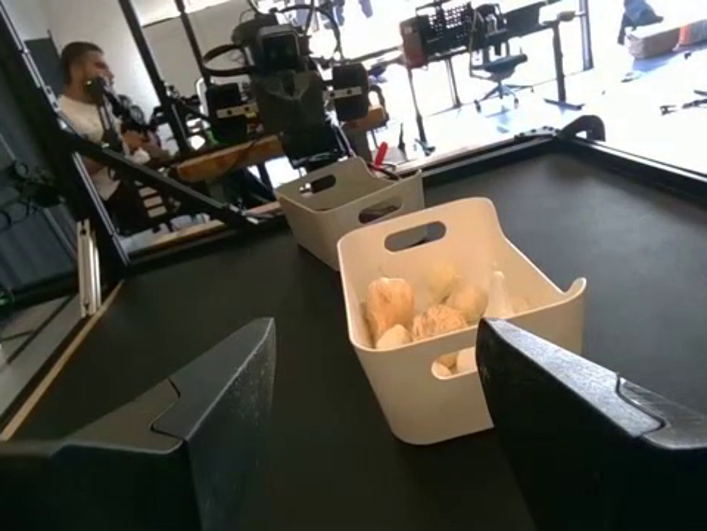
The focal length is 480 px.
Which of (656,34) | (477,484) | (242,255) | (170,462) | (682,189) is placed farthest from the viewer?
(656,34)

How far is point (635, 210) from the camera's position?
50.1cm

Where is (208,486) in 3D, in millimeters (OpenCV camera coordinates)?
(-20, 31, 66)

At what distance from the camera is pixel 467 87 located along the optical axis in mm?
3131

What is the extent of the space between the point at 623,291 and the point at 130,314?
0.565 meters

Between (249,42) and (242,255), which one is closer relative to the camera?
(249,42)

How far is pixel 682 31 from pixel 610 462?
4.232 meters

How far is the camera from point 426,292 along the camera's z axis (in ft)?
1.393

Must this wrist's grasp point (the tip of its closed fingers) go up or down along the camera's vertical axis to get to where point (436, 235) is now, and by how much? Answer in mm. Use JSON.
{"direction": "up", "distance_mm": 55}

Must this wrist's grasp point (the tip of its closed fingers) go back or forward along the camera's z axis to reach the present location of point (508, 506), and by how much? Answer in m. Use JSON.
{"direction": "forward", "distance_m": 0.140}

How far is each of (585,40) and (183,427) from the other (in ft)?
12.739

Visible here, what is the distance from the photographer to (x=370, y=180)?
713 millimetres

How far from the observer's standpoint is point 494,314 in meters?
0.358

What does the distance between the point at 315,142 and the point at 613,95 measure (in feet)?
11.169

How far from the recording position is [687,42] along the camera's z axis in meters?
3.302

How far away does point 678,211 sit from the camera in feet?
1.552

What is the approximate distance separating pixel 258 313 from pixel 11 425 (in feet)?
0.859

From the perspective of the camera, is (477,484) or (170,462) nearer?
(170,462)

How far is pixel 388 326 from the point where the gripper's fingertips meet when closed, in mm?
276

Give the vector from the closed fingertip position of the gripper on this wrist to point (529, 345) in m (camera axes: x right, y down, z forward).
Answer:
(0.024, -0.004, -0.020)

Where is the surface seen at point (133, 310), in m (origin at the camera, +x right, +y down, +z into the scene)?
(-0.298, 0.061, 0.639)

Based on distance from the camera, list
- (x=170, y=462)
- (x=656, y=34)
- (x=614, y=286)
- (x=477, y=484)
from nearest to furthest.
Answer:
1. (x=170, y=462)
2. (x=477, y=484)
3. (x=614, y=286)
4. (x=656, y=34)

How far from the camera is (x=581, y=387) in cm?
7.2

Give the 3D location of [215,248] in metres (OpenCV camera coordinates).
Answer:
(-0.224, -0.028, 0.776)

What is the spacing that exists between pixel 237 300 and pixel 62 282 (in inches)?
17.65

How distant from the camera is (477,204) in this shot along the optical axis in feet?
1.377

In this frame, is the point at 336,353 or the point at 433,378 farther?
the point at 336,353
